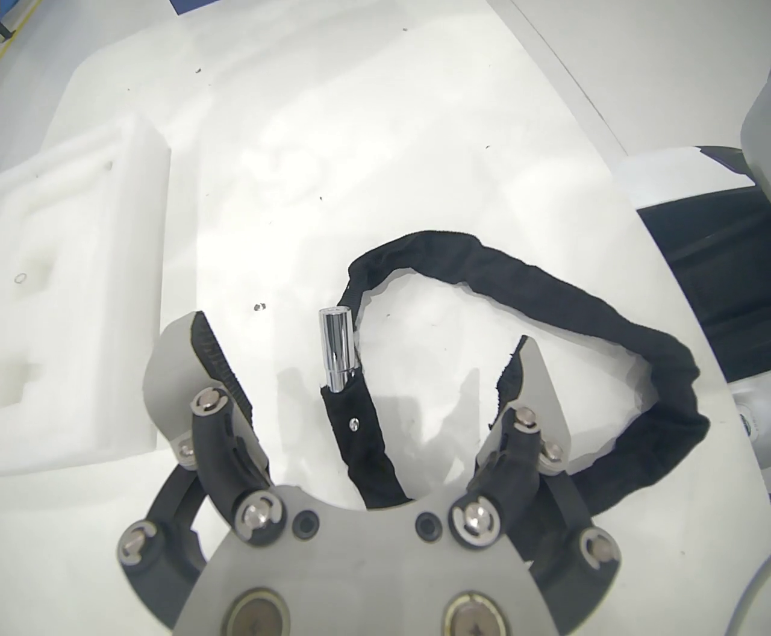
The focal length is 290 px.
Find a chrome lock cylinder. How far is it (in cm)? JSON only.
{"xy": [335, 350], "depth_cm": 16.4}
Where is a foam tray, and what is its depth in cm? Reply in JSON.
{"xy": [78, 240], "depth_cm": 21.9}
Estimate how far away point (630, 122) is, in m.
0.971
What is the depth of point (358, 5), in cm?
32.6
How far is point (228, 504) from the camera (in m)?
0.064
